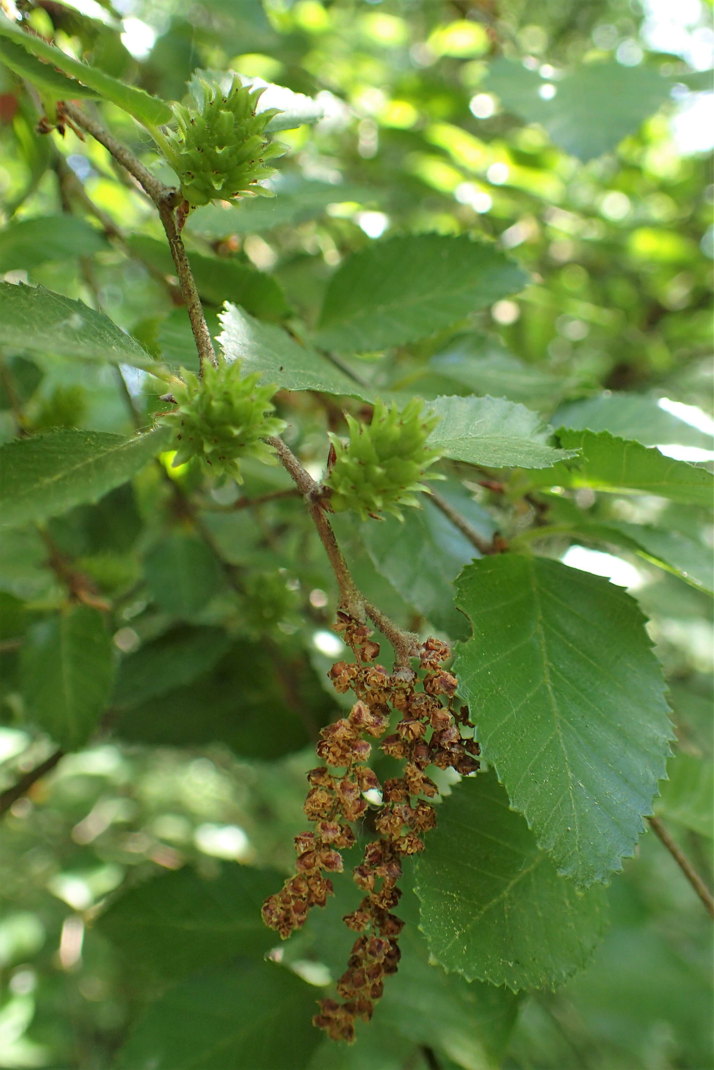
How far apart are the surface at (495,858) and the green spiky cone at (220,143) in real space, point to point? Report lengths in cm.
Answer: 10.5 cm
How far apart are the slender branch at (204,352) and the green leaf at (563,704) in real space, point to point? Report lengths in cm.
Answer: 6.9 cm
How far apart are the surface at (486,624) and the surface at (416,732) in real space, point to point? Report lengths in cm.
Answer: 2.4 cm
Need depth of the green spiky cone at (220,143) from the camera. Report lengths in cm.
Answer: 13.6 cm
